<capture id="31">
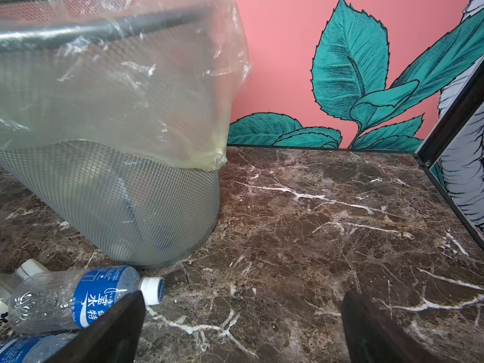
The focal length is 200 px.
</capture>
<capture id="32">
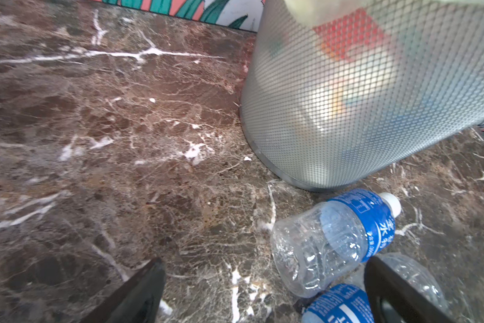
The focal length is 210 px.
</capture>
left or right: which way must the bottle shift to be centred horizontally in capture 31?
right

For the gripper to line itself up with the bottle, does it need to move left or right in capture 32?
right

